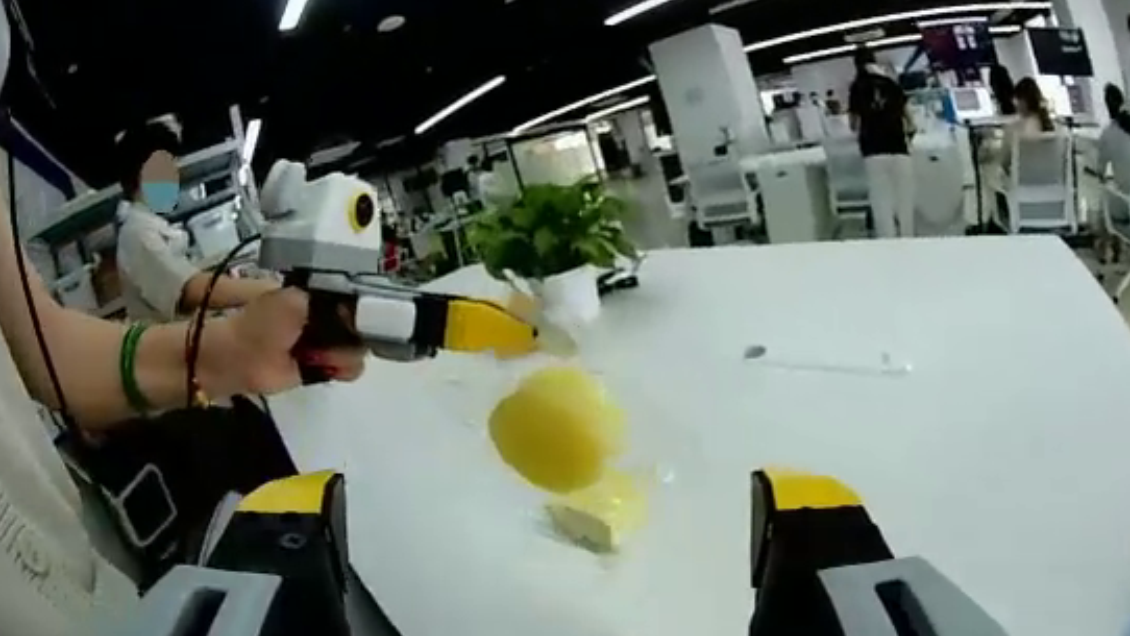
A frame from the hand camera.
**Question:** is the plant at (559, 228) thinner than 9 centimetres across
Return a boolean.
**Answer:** False

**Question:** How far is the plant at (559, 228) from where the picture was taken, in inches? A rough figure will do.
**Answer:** About 35 inches.

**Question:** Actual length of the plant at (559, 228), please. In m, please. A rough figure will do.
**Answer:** About 0.33 metres.

